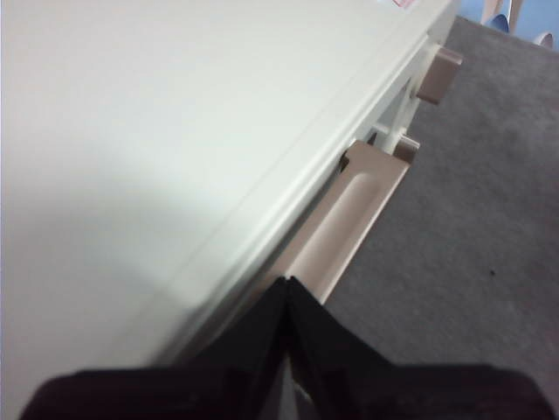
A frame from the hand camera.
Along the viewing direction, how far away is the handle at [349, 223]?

6.0 inches

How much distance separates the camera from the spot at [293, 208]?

5.7 inches

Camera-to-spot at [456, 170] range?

16.3 inches

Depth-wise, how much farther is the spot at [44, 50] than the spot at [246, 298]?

1.1 inches

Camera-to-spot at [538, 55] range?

20.3 inches

